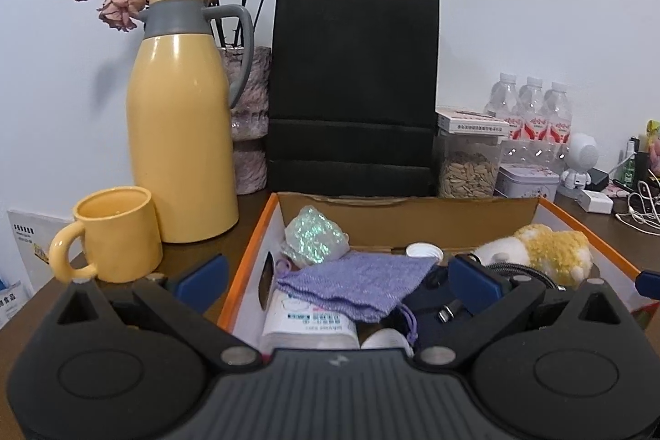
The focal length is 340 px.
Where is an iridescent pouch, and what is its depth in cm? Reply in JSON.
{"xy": [314, 235], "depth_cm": 32.0}
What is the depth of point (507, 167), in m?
0.537
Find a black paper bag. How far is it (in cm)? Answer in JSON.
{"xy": [353, 89], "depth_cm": 49.3}
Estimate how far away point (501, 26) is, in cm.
55.0
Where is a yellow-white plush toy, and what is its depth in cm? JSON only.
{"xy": [548, 249], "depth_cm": 27.5}
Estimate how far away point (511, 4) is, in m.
0.535
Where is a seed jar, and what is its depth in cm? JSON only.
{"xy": [468, 162], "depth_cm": 50.9}
